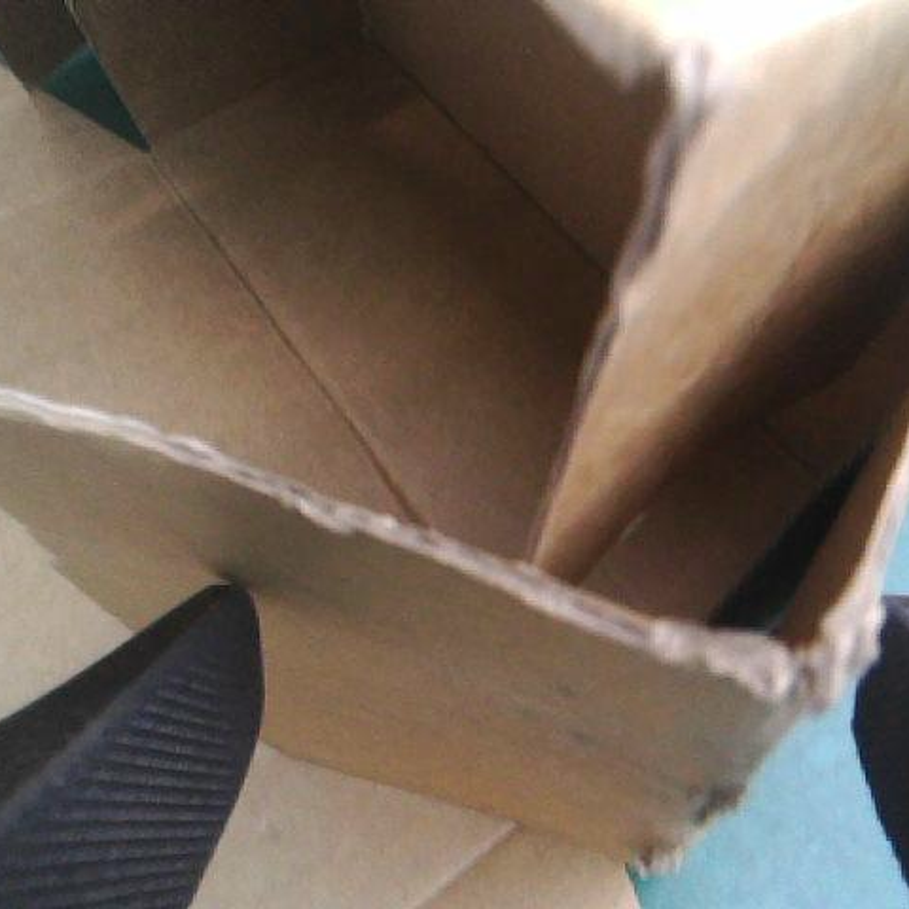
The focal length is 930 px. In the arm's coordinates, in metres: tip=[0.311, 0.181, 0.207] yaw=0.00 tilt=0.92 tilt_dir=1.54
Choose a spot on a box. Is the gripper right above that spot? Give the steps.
Box: pixel (534, 339)
Spot straight below the gripper: (532, 804)
Gap right in the picture ≈ -0.002 m
Gap up in the picture ≈ 0.140 m
Picture right, in the arm's axes = (cos(yaw), sin(yaw)) = (cos(0.00), sin(0.00)) = (1.000, 0.000)
Picture up, in the arm's axes = (-sin(yaw), cos(yaw)) = (0.000, 1.000)
Move = gap right × picture right + gap up × picture up = -0.002 × (1.000, 0.000) + 0.140 × (0.000, 1.000) = (-0.002, 0.140) m
Goal = tip + move = (0.311, 0.181) + (-0.002, 0.140) = (0.309, 0.321) m
Length of the move = √((-0.002)² + 0.140²) = 0.140 m
Lined up (within 0.02 m)? 0.140 ≥ 0.02, so no
